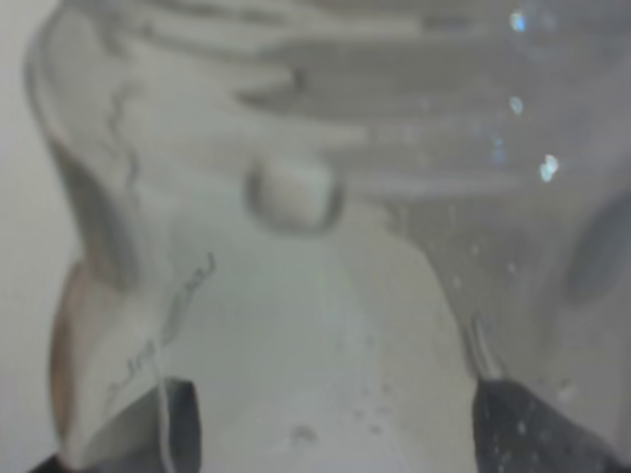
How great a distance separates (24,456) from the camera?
0.231 meters

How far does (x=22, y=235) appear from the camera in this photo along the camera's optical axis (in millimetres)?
273

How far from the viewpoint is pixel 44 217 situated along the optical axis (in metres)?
0.284

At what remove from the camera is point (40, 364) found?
0.252 meters

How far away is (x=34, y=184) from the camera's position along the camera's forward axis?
0.288 meters

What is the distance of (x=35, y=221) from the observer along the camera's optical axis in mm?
280

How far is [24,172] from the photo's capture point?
0.287 m

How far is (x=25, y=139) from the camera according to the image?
295 mm

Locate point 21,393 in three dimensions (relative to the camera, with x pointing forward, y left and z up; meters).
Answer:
(0.242, 0.118, -0.062)

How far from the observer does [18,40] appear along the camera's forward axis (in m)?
0.319
